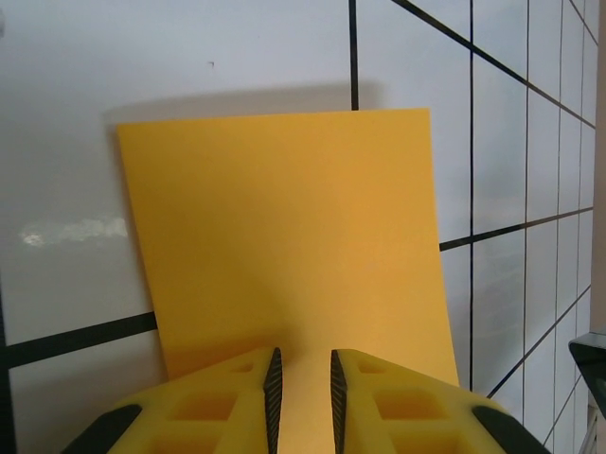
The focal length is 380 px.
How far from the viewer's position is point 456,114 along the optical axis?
0.597ft

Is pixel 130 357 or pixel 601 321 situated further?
pixel 601 321

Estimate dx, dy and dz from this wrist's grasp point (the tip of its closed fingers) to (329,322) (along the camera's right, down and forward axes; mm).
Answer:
(7, -7, 14)

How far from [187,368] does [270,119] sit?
2.46 inches

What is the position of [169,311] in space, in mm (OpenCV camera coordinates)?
(-29, 18, 82)

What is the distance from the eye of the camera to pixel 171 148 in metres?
0.080

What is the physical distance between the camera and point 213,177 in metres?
0.086

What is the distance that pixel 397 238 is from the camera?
12.1cm

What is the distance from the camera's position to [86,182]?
7.0 cm

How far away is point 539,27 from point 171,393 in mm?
342

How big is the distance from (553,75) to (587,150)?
0.177 m

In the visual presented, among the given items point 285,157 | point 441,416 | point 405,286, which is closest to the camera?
point 441,416

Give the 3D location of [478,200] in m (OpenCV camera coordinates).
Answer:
(0.098, -0.016, 0.205)

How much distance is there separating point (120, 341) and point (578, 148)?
1.551 feet

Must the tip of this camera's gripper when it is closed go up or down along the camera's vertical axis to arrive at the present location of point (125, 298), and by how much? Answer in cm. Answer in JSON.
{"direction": "up", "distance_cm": 2.0}

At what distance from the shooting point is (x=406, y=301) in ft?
0.409

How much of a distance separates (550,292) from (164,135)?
0.364 metres

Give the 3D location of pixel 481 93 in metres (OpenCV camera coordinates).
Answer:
(0.098, -0.074, 0.203)

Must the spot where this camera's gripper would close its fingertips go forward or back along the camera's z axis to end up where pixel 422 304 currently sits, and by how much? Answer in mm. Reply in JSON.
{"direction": "forward", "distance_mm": 35}

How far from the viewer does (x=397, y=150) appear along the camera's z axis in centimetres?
11.9

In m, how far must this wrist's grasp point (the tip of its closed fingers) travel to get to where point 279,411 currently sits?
0.014

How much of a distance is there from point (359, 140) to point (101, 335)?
8.3 cm

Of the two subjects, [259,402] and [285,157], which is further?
[285,157]

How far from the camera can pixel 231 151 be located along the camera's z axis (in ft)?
0.289

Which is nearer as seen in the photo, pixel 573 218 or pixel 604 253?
pixel 573 218

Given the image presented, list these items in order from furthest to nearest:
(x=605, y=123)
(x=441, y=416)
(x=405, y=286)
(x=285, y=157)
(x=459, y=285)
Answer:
1. (x=605, y=123)
2. (x=459, y=285)
3. (x=405, y=286)
4. (x=285, y=157)
5. (x=441, y=416)

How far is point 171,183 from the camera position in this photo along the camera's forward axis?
0.263ft
